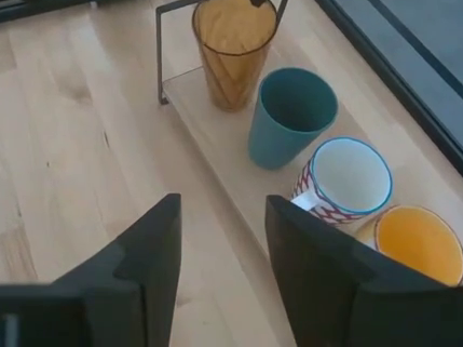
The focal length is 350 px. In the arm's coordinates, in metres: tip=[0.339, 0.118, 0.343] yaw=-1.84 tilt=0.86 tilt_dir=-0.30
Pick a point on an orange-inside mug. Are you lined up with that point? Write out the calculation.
Orange-inside mug: at (408, 234)
Going straight down, the gripper lands at: (199, 309)
Gap right in the picture ≈ 0.220 m
Gap up in the picture ≈ 0.066 m
Picture right, in the arm's axes = (cos(yaw), sin(yaw)) = (cos(-1.84), sin(-1.84)) = (-0.266, -0.964)
Picture up, in the arm's axes = (-sin(yaw), cos(yaw)) = (0.964, -0.266)
Move = gap right * picture right + gap up * picture up = 0.220 * (-0.266, -0.964) + 0.066 * (0.964, -0.266) = (0.005, -0.230) m
Target = tip + move = (0.339, 0.118) + (0.005, -0.230) = (0.344, -0.112) m
Length of the move = sqrt(0.005^2 + (-0.230)^2) = 0.230 m
Lined up (within 0.02 m)? 0.230 >= 0.02, so no
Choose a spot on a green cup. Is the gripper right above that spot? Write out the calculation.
Green cup: at (296, 110)
Going straight down, the gripper lands at: (199, 309)
Gap right in the picture ≈ 0.114 m
Gap up in the picture ≈ 0.211 m
Picture right, in the arm's axes = (cos(yaw), sin(yaw)) = (cos(-1.84), sin(-1.84)) = (-0.266, -0.964)
Picture up, in the arm's axes = (-sin(yaw), cos(yaw)) = (0.964, -0.266)
Move = gap right * picture right + gap up * picture up = 0.114 * (-0.266, -0.964) + 0.211 * (0.964, -0.266) = (0.173, -0.166) m
Target = tip + move = (0.339, 0.118) + (0.173, -0.166) = (0.512, -0.048) m
Length of the move = sqrt(0.173^2 + (-0.166)^2) = 0.240 m
Lined up (within 0.02 m)? 0.240 >= 0.02, so no
